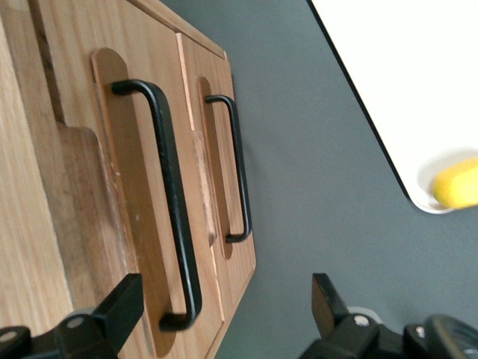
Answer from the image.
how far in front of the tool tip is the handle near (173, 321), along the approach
38 millimeters.
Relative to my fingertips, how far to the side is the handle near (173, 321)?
Left 39 millimeters.
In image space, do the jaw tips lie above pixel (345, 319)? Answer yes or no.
Yes.
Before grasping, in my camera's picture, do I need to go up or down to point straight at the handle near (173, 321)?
Down.
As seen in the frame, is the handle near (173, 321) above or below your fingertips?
Below.
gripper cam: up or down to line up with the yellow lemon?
Up.
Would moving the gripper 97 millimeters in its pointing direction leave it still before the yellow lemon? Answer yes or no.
Yes.
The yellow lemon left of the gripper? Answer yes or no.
No.
